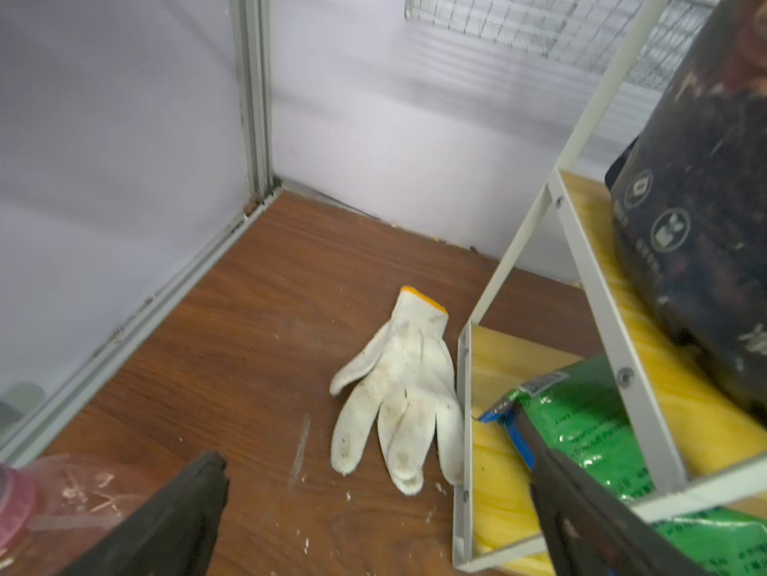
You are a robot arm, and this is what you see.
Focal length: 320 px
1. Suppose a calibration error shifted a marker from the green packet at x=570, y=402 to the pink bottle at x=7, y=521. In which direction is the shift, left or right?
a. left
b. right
a
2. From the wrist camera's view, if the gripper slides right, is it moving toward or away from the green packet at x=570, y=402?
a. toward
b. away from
a
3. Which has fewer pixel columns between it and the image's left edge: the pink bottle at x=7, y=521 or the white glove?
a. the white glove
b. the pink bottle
b
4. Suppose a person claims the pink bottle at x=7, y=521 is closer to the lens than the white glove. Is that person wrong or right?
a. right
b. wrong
a
